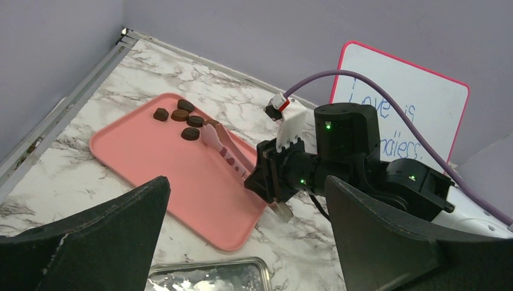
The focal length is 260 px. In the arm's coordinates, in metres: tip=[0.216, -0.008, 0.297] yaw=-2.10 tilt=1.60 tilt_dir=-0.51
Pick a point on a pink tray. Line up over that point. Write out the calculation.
Pink tray: pixel (140, 147)
Spot straight below the gripper: below the image
Gap right in the image ~ -0.100 m
Gap up in the image ~ 0.228 m
Image right, in the arm's axes = (cos(yaw), sin(yaw)) = (cos(-2.10), sin(-2.10)) = (-0.505, -0.863)
Image up, in the arm's axes = (-sin(yaw), cos(yaw)) = (0.863, -0.505)
Move = gap right * image right + gap up * image up = -0.100 * (-0.505, -0.863) + 0.228 * (0.863, -0.505) = (0.247, -0.029) m
Target = tip + move = (0.216, -0.008) + (0.247, -0.029) = (0.463, -0.037) m
Length of the move = sqrt(0.247**2 + (-0.029)**2) = 0.249 m
Lined up before the move (within 0.02 m)? 0.249 >= 0.02, so no
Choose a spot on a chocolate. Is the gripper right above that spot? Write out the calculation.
Chocolate: pixel (161, 115)
Spot straight below the gripper: below the image
Gap right in the image ~ -0.083 m
Gap up in the image ~ 0.304 m
Image right, in the arm's axes = (cos(yaw), sin(yaw)) = (cos(-2.10), sin(-2.10)) = (-0.505, -0.863)
Image up, in the arm's axes = (-sin(yaw), cos(yaw)) = (0.863, -0.505)
Move = gap right * image right + gap up * image up = -0.083 * (-0.505, -0.863) + 0.304 * (0.863, -0.505) = (0.304, -0.082) m
Target = tip + move = (0.216, -0.008) + (0.304, -0.082) = (0.520, -0.090) m
Length of the move = sqrt(0.304**2 + (-0.082)**2) = 0.315 m
Lined up (within 0.02 m)? 0.315 >= 0.02, so no
